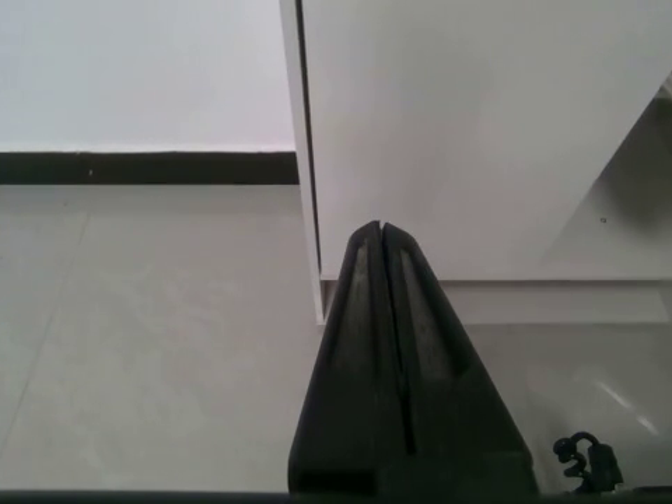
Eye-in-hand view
Question: Estimate the camera's range to the spot at [592, 126]. In inches, please.
Answer: about 11.1 inches

Question: distance from camera to the spot at [648, 319]? In inches, please.
Answer: about 20.5 inches

Question: Which is further into the scene, the spot at [174, 394] or the spot at [438, 170]?
Answer: the spot at [174, 394]

Question: How big is the depth gap between the spot at [105, 150] and the spot at [108, 370]? In inches, please.
Answer: about 3.5 inches

Question: Give me the direct distance from the spot at [105, 150] to the floor at [107, 322]. In inches, please.
Answer: about 8.8 inches

